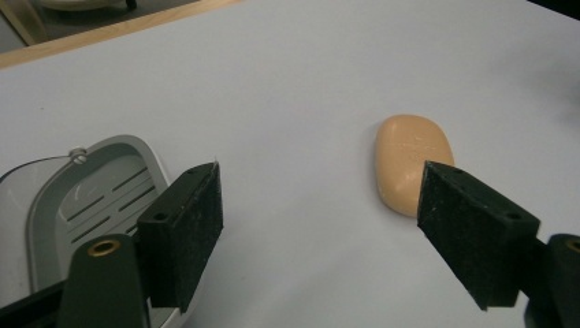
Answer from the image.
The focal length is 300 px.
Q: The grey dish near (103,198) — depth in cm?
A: 18.1
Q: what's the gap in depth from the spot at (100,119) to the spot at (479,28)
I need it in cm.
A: 10.4
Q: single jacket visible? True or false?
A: False
